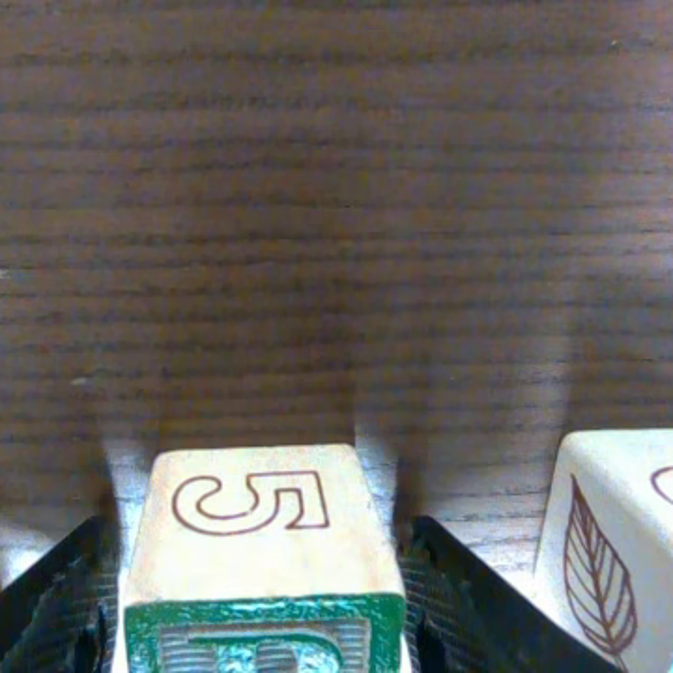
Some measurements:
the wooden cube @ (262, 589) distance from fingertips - 3 cm.
